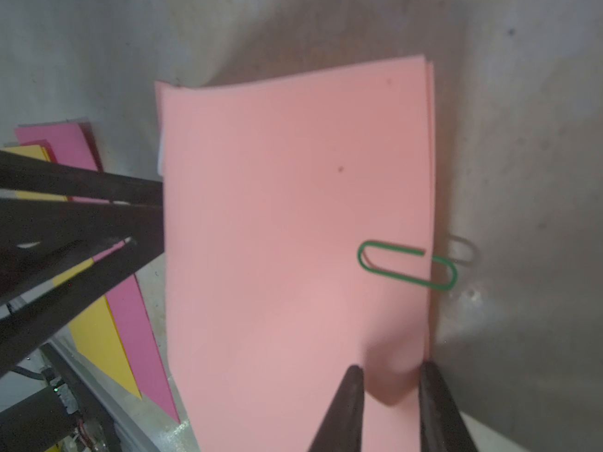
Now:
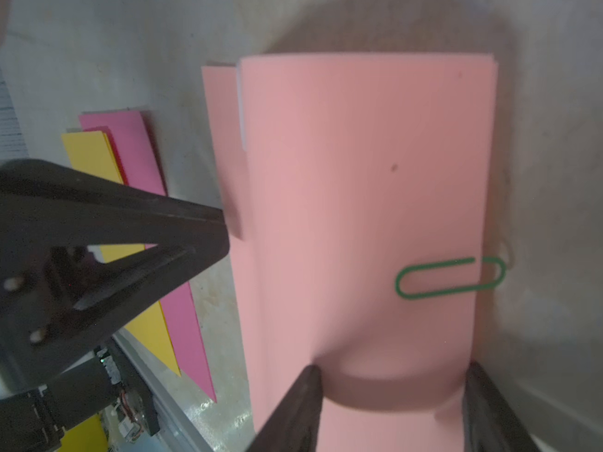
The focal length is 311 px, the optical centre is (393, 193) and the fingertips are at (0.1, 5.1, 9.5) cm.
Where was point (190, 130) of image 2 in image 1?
[133, 142]
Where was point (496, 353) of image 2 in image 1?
[446, 353]
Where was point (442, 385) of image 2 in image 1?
[398, 379]
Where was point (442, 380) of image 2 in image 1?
[398, 373]
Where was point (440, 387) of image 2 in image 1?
[396, 380]
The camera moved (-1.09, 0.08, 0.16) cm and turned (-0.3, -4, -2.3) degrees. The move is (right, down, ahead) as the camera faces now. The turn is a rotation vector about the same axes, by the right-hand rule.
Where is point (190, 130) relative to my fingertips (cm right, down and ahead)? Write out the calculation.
Same point in image 1: (133, 142)
Lens distortion: small
With the camera's turn undone = (133, 142) rotated by (0.3, 4, 2.3) degrees = (170, 134)
Disparity in x = 170 - 190 = -20 px
Pixels from centre = 170 - 393 = -223 px
Depth = (focal length * move right - pixels from centre * move ahead) / disparity = (311 * (-1.09) - (-223) * 0.16) / (-20) = (-338.99 - (-35.68)) / (-20) = -303.31 / (-20) = 15.2 cm
Right of the camera ≈ -9.9 cm
Down from the camera ≈ -2.9 cm
Offset = (right, down, depth) - fingertips = (-9.9, -2.9, 15.2) - (0.1, 5.1, 9.5) = (-10.0, -8.0, 5.7) cm
Between the fingers? no
